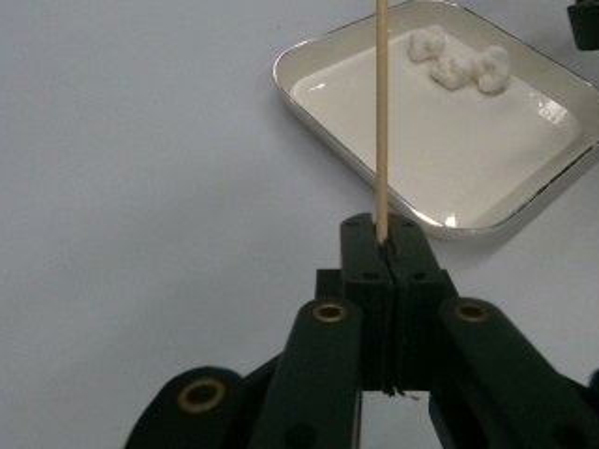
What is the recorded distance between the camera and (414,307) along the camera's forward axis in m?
0.076

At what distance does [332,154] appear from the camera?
211mm

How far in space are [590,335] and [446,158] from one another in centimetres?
10.5

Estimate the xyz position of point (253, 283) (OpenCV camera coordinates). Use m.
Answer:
(-0.019, 0.024, 0.171)

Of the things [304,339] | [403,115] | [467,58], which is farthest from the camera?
[467,58]

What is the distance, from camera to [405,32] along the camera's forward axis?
26.9 cm

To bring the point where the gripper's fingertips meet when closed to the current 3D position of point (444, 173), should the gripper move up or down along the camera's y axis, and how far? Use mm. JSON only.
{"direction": "up", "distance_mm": 34}

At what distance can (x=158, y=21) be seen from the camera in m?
0.277

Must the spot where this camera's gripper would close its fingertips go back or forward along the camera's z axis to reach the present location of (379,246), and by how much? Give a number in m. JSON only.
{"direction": "back", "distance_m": 0.021}

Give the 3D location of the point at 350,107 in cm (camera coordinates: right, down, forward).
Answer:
(3.0, -6.6, 22.9)

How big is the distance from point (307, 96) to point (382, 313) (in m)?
0.181

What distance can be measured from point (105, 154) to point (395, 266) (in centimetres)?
17.7

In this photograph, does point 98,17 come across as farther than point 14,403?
Yes

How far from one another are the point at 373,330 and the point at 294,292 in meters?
0.092

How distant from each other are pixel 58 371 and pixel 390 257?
0.131 m

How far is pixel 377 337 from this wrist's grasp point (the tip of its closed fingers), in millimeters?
37

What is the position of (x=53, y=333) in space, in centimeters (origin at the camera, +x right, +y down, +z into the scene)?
(-9.1, 4.1, 15.9)

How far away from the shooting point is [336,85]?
0.240 metres

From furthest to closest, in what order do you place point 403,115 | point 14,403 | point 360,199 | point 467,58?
point 467,58
point 403,115
point 360,199
point 14,403

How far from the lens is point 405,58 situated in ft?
0.834

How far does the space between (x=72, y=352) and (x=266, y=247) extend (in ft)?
0.268

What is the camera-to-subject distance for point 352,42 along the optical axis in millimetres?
251

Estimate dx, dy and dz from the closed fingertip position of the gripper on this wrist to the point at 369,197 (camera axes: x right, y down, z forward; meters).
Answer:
(0.015, -0.021, 0.083)

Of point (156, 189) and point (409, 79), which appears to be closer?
point (156, 189)

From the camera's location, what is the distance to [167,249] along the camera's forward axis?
18.0cm

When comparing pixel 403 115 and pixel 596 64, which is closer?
pixel 403 115

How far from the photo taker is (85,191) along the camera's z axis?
0.647 ft
